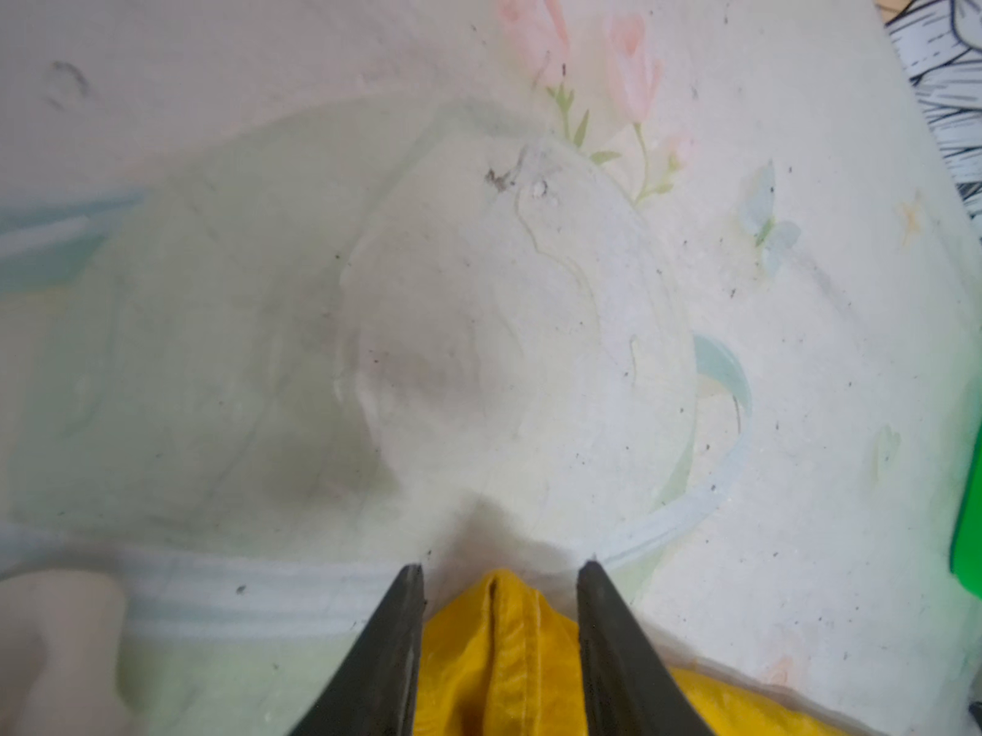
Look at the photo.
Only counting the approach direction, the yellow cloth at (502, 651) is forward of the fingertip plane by 1 centimeter.
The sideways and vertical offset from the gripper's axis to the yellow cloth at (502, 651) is 0 centimeters right and 4 centimeters down.
